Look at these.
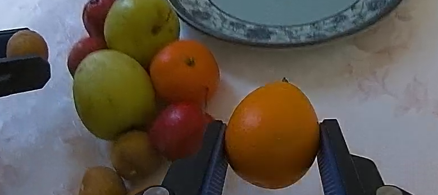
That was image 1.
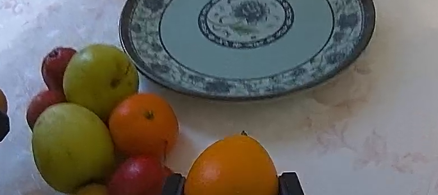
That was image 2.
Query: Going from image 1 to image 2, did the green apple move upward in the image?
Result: no
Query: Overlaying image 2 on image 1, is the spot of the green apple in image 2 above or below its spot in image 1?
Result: below
